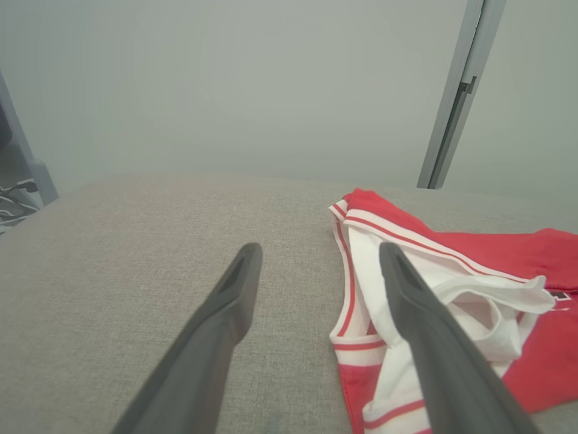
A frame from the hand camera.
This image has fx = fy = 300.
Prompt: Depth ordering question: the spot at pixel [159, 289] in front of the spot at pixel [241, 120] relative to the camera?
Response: yes

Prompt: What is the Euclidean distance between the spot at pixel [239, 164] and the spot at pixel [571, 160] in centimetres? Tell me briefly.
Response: Roughly 78.3 cm.

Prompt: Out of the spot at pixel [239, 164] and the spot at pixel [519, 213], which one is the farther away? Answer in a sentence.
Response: It would be the spot at pixel [239, 164].

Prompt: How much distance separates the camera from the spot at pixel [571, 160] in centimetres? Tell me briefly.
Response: Estimated at 61.7 cm.

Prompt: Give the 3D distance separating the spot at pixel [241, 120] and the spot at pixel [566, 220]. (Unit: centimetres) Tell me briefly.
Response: Around 59.5 cm.

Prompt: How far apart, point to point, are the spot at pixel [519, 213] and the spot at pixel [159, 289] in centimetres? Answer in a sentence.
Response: They're about 40.6 cm apart.

